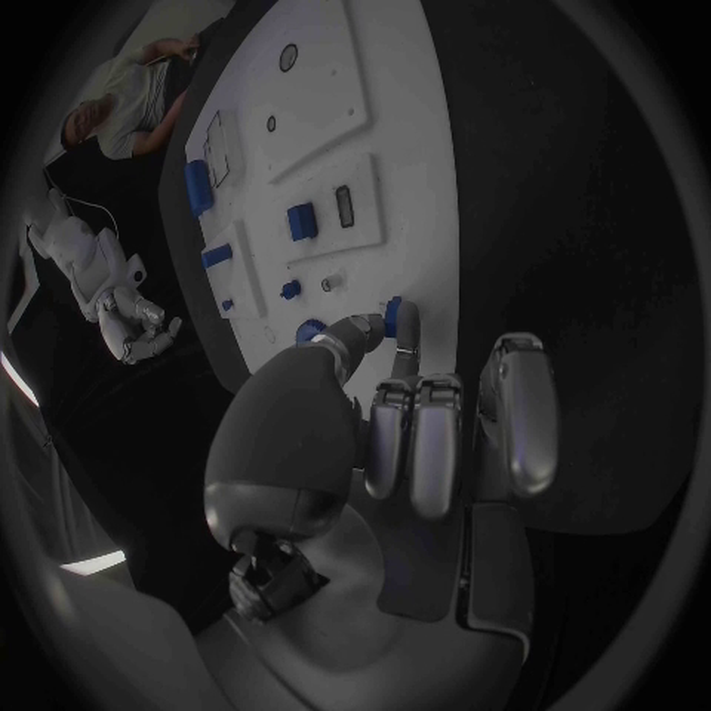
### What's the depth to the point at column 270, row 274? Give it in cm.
About 22 cm.

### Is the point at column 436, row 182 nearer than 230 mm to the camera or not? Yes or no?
Yes.

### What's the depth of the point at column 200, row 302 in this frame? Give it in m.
About 0.42 m.

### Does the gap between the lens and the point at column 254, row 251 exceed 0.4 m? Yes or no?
No.

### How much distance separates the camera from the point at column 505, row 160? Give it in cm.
About 8 cm.

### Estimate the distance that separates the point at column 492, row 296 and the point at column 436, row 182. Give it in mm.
About 70 mm.

